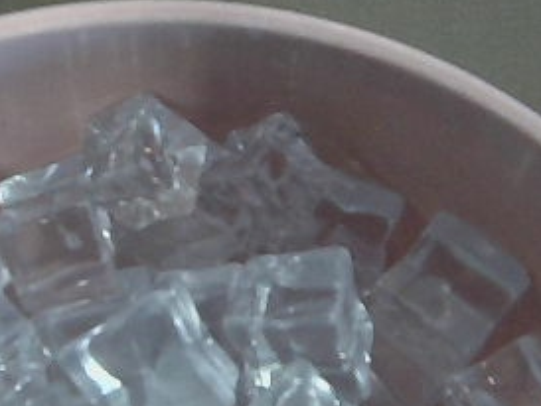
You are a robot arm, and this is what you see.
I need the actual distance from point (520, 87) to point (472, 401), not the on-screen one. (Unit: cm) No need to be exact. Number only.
9
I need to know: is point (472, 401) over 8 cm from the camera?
Yes
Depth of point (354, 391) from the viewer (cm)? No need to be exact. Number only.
18
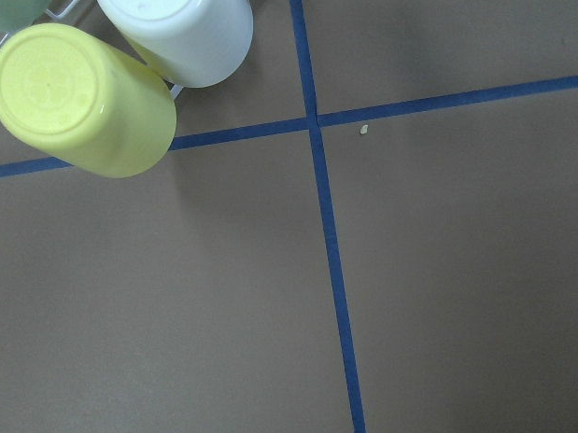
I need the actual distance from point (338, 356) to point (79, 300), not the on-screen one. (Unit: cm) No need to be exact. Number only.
22
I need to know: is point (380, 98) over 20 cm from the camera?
Yes
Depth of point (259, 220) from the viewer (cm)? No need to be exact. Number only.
35
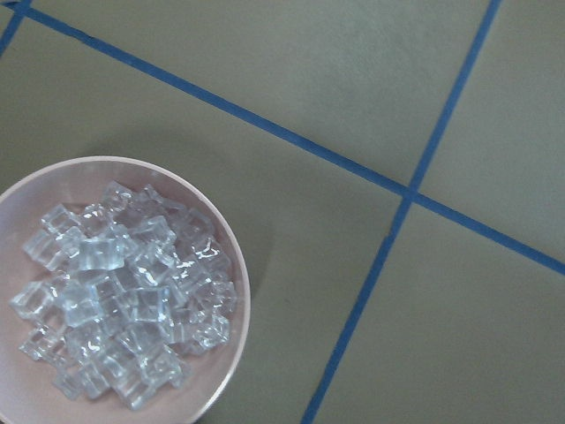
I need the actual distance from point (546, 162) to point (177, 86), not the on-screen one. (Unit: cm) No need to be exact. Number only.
36
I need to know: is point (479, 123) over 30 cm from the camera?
Yes
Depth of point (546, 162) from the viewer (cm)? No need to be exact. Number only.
39
